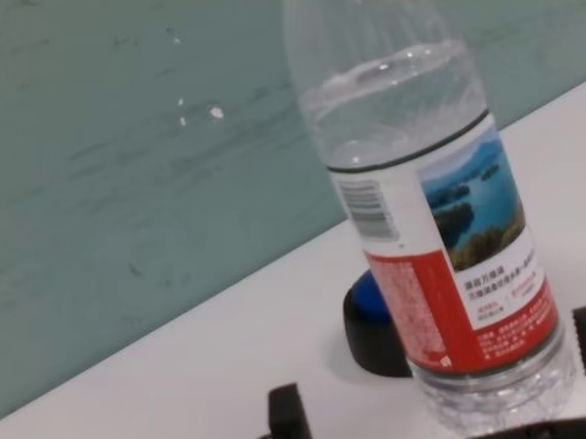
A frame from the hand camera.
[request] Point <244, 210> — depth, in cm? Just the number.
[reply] 56.0
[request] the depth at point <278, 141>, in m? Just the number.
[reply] 0.565
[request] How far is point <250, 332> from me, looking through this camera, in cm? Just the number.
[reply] 47.7
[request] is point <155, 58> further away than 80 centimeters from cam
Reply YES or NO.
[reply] NO
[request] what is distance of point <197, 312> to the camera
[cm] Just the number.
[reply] 54.1
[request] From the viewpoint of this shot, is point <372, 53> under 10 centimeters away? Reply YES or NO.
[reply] NO
